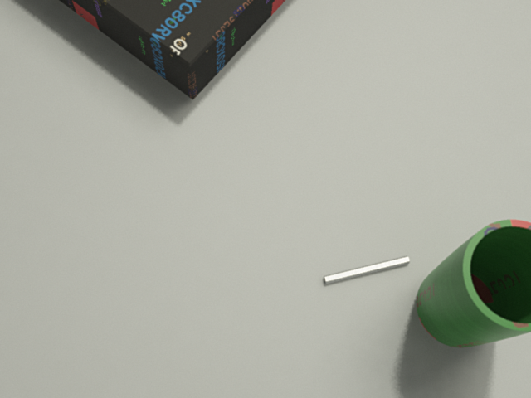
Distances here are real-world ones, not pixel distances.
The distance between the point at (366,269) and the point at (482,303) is 6.1 centimetres.
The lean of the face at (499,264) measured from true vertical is 2 deg.
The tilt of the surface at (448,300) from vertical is 1 deg.
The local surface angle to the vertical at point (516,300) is 2 deg.
